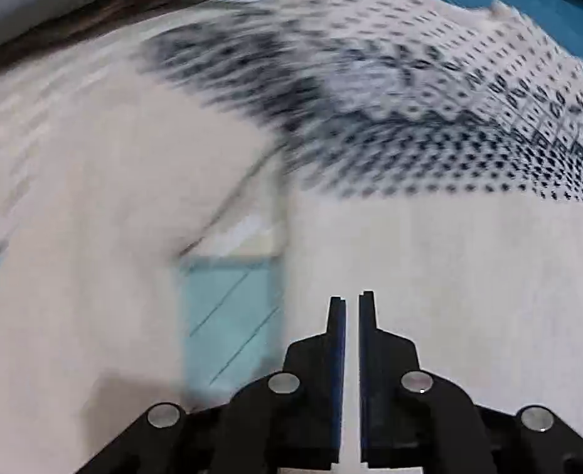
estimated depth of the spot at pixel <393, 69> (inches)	12
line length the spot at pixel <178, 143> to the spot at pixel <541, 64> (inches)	16
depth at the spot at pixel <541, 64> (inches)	14
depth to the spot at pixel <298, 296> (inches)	9
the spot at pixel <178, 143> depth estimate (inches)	11
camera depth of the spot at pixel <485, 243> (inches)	10
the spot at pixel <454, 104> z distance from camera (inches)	12
